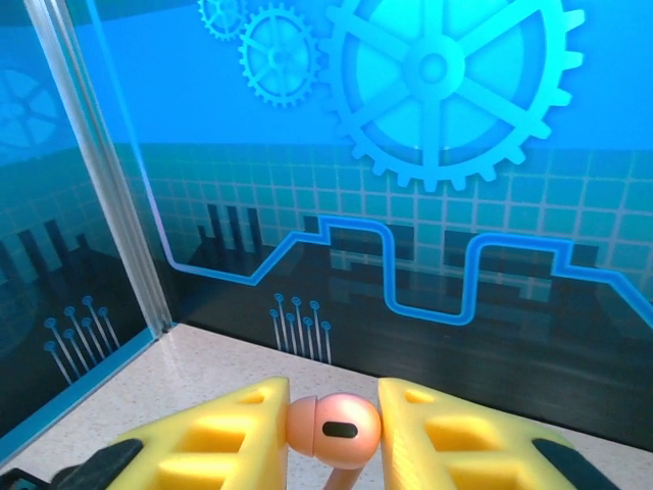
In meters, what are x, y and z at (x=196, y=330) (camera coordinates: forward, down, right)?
(0.869, 0.177, -0.287)

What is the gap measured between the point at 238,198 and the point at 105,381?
44.2 centimetres

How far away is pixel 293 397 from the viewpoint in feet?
2.216

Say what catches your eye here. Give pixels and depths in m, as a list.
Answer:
- circuit track (352, 219): 0.588 m
- backdrop (429, 71): 0.455 m

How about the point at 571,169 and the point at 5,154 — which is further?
the point at 5,154

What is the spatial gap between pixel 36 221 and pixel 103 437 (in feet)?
1.245

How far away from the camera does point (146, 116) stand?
0.681 metres

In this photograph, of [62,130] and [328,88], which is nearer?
[328,88]

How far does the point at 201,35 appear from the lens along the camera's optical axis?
0.563 meters

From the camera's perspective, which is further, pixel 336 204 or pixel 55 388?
pixel 55 388

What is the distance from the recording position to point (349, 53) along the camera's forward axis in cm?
48.5

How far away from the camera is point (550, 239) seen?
47.4cm

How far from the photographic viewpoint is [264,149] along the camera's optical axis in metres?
0.602

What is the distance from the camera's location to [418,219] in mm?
541

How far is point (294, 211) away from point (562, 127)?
37.4 cm

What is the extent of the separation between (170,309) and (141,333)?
0.083 m

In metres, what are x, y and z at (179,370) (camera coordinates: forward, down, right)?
(0.762, 0.232, -0.285)

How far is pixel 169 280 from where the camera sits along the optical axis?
2.816ft
